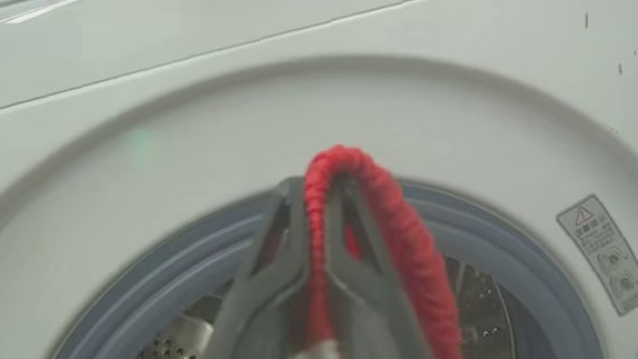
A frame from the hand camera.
sensor-to-point column 620, row 122 distance (cm): 27.8
distance camera to point column 397, row 52 (cm): 24.9
viewer distance to point column 310, row 72 (cm): 25.2
point column 595, row 228 depth (cm): 31.1
camera-to-point column 117, row 193 distance (cm): 25.4
point column 292, row 66 depth value (cm): 24.4
